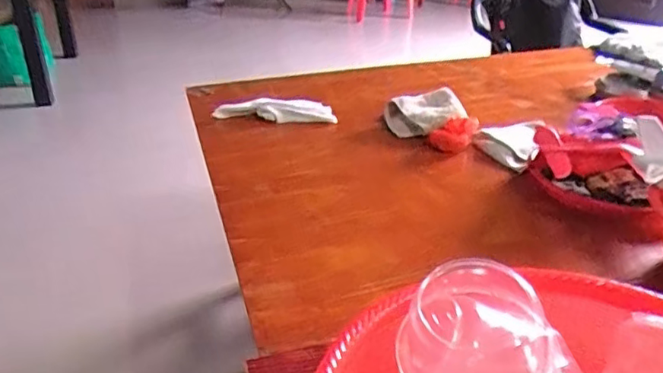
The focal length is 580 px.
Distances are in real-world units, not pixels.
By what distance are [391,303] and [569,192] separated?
1.648 feet

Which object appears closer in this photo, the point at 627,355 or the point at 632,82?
the point at 627,355

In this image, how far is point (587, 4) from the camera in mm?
2072

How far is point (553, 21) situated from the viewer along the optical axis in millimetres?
2100

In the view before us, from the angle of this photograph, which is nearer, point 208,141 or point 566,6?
point 208,141

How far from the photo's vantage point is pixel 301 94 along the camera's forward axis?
4.131 ft

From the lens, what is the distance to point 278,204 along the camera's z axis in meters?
0.884

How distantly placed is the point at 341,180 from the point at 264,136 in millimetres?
227

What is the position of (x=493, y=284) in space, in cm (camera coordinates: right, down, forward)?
(12.9, 7.8, 47.3)

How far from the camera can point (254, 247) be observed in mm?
763

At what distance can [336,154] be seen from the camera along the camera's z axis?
1.030 metres

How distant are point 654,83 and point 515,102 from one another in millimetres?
254

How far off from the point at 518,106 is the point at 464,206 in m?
0.469

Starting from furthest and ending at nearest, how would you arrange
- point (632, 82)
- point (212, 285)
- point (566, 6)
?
point (566, 6) → point (212, 285) → point (632, 82)

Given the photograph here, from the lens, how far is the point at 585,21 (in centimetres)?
206.4

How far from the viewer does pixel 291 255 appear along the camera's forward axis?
74.6 centimetres

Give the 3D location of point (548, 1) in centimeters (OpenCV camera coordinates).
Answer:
(75.6, -64.7, 207.5)

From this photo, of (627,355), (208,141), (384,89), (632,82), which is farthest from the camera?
(384,89)

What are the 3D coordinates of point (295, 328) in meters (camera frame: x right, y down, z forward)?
(-0.040, 0.155, 0.631)

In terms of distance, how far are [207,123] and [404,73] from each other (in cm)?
55.5

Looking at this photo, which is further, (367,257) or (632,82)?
(632,82)

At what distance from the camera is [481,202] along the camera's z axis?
895 millimetres

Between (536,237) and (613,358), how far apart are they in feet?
1.155
